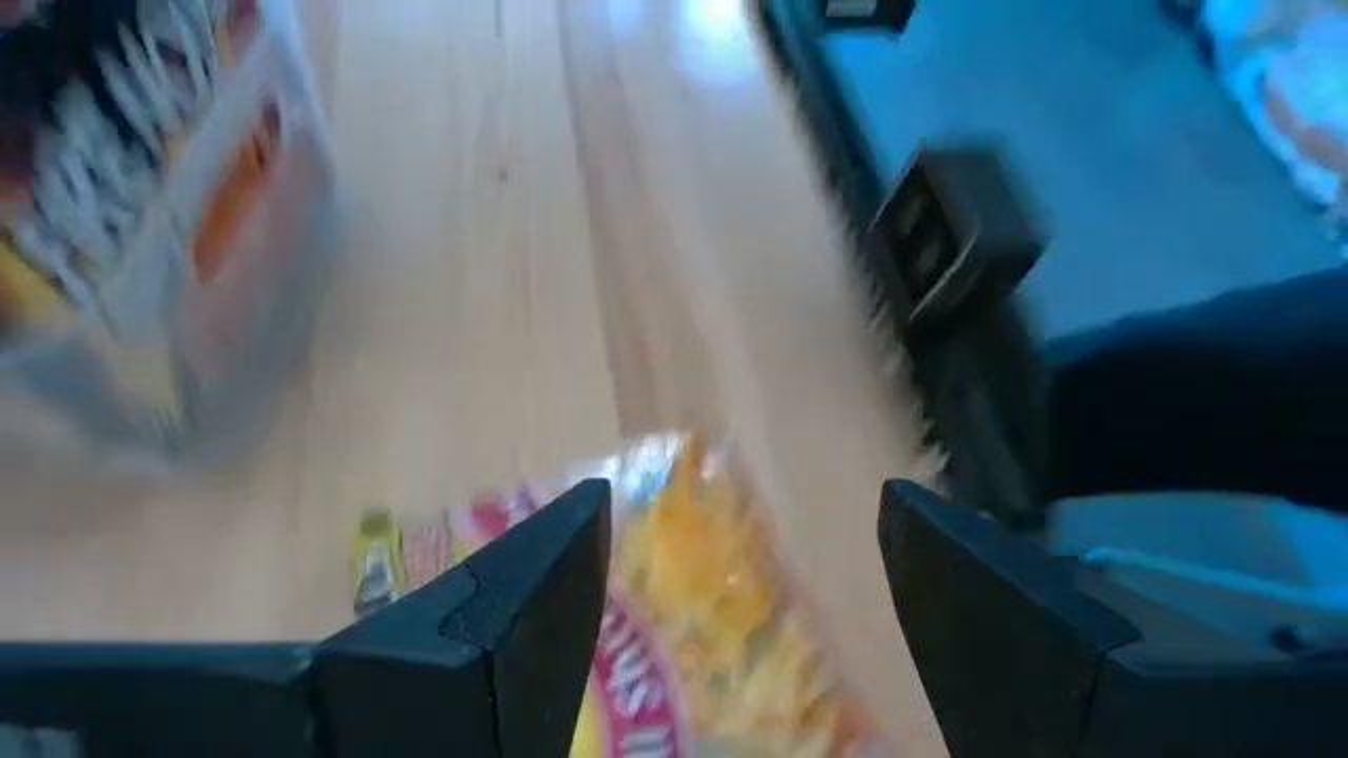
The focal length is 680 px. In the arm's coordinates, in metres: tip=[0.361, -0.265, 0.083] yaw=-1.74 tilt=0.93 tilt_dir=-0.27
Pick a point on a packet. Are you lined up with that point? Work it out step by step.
Packet: at (712, 681)
Where the gripper would land, going straight down: (679, 626)
Offset right in the picture ≈ 0.008 m
Offset up in the picture ≈ -0.013 m
Picture right, in the arm's axes = (cos(yaw), sin(yaw)) = (cos(-1.74), sin(-1.74)) = (-0.168, -0.986)
Picture up, in the arm's axes = (-sin(yaw), cos(yaw)) = (0.986, -0.168)
Move = offset right × picture right + offset up × picture up = 0.008 × (-0.168, -0.986) + (-0.013) × (0.986, -0.168) = (-0.014, -0.006) m
New position = tip + move = (0.361, -0.265) + (-0.014, -0.006) = (0.347, -0.271) m
Length of the move = √((-0.014)² + (-0.006)²) = 0.015 m
Lined up (within 0.02 m)? 0.015 < 0.02, so yes
